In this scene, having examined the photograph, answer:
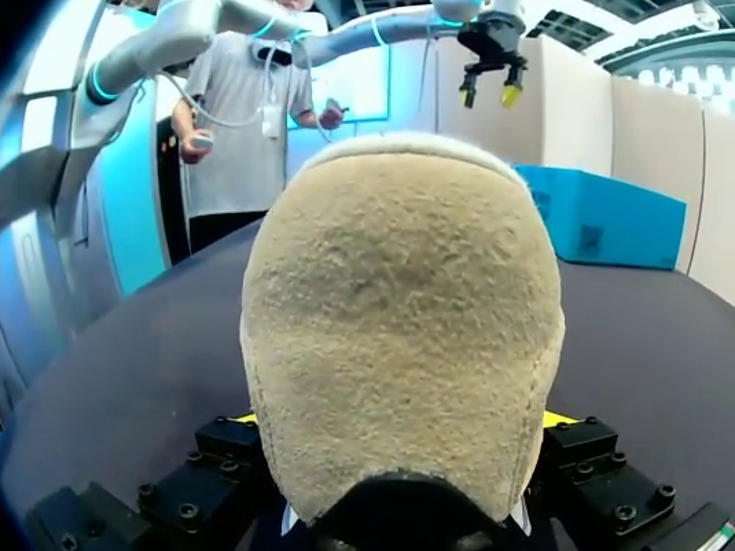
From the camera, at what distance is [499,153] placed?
1536 millimetres

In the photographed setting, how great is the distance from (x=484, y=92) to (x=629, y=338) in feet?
5.956

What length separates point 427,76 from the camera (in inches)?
60.96

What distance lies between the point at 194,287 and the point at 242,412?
0.809 feet

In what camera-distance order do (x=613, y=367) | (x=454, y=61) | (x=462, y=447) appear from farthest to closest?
(x=454, y=61), (x=613, y=367), (x=462, y=447)

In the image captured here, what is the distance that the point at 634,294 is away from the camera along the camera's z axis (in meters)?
0.245

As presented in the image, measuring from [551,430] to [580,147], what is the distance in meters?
2.072

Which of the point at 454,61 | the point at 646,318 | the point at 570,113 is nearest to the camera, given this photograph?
the point at 646,318

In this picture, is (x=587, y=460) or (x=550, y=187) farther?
(x=550, y=187)

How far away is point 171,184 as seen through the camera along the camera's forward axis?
223.0 cm

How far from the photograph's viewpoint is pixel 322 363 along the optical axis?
0.052 m

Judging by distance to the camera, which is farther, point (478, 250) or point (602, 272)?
point (602, 272)

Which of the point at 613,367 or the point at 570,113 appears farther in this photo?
the point at 570,113

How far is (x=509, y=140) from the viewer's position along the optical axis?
1.478m

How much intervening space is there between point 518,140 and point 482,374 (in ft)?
6.071

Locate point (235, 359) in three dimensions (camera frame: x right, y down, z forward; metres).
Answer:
(-0.098, 0.058, 0.190)

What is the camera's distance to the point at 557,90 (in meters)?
1.220

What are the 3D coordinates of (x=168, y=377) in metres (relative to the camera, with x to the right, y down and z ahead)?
(-0.151, 0.069, 0.168)

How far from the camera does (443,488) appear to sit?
0.043 m

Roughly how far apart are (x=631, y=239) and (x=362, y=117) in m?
1.636

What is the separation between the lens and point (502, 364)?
0.048 meters

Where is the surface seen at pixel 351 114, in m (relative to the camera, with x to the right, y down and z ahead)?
(-0.131, -0.995, 1.601)

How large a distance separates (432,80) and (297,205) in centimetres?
200.2
